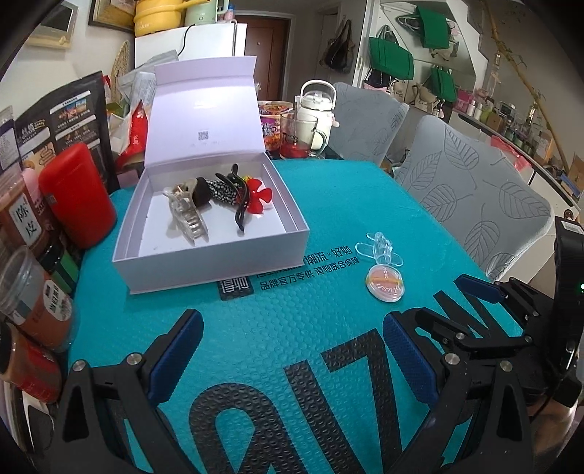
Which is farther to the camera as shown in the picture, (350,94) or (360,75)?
(360,75)

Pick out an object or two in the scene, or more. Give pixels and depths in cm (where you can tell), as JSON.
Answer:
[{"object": "red flower-shaped clip", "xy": [259, 198], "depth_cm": 33.6}, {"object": "black-and-white dotted clip", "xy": [223, 193], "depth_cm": 33.3}, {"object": "teal bubble-wrap mat", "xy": [329, 218], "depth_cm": 35.0}, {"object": "open pale lilac cardboard box", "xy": [204, 233], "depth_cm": 29.3}, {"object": "transparent plastic hair clip", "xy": [380, 248]}]

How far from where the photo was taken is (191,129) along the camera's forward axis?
1.121 ft

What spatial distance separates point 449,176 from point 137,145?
701 mm

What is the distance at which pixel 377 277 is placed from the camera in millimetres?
263

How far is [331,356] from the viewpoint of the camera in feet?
0.66

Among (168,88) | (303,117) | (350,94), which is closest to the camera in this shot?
(168,88)

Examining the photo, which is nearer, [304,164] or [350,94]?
[304,164]

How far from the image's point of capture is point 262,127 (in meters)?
0.48

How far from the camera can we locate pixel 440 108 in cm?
168.9

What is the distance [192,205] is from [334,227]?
21.2 centimetres

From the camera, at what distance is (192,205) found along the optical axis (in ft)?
0.95

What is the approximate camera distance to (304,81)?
2577 millimetres

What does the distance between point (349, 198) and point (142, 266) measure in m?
0.35

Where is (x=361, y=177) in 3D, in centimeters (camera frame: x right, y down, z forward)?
(15.3, -15.0, 45.3)

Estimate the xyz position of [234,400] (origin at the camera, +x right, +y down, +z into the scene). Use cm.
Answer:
(-4.9, 13.6, 16.0)

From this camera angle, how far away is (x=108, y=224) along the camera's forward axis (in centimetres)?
27.1

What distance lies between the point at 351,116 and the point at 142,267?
89.7 centimetres
